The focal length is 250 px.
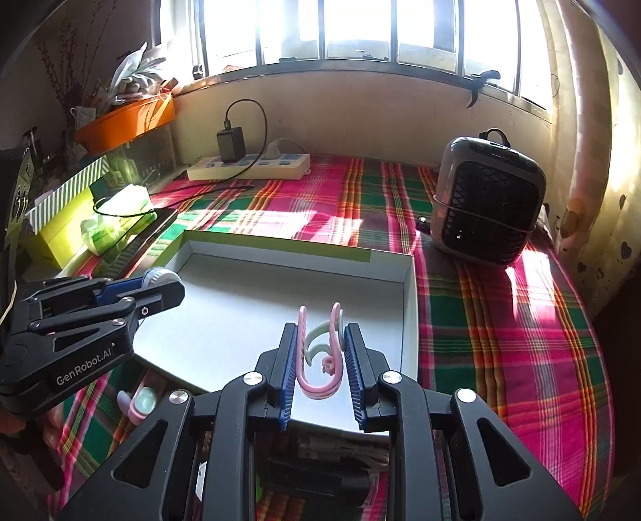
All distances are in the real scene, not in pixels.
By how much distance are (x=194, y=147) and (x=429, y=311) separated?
2.058 feet

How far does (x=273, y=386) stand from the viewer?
0.07 meters

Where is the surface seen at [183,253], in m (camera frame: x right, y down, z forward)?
(-0.152, -0.018, 0.248)

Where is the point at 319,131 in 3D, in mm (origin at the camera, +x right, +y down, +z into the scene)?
(1, -286, 459)

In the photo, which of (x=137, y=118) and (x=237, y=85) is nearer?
(x=137, y=118)

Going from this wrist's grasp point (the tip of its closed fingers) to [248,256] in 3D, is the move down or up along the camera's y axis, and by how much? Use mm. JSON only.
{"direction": "up", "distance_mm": 49}

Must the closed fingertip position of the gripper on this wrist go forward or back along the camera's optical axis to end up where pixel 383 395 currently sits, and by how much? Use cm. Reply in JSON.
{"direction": "back", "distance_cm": 5.8}

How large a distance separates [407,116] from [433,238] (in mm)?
305

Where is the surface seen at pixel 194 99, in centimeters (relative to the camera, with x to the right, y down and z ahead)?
(-29.6, -40.4, 43.0)

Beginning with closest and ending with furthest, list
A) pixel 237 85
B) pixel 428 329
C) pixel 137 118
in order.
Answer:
pixel 428 329, pixel 137 118, pixel 237 85

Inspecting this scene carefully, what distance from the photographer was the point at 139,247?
10.61 inches

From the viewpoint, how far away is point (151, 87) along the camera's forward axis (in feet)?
1.04

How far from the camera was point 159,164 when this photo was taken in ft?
1.54

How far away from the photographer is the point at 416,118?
0.39 meters

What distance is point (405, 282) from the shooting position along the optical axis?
211 millimetres

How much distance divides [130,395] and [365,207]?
0.35 meters

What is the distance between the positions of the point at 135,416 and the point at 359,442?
0.507 ft

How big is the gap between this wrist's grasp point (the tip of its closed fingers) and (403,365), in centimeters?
7.4

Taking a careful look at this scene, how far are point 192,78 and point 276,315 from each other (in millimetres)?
608

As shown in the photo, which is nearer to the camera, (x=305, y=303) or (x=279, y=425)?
(x=279, y=425)

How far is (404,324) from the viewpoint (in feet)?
0.61

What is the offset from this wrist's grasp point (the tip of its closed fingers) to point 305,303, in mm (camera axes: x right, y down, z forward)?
(-13, -7, 81)

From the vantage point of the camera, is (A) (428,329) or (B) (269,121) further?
(B) (269,121)

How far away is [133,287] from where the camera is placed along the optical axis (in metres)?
0.14

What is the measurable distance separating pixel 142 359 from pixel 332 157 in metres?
0.48

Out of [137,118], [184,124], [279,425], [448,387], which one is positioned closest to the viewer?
[279,425]

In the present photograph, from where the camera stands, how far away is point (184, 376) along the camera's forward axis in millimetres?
160
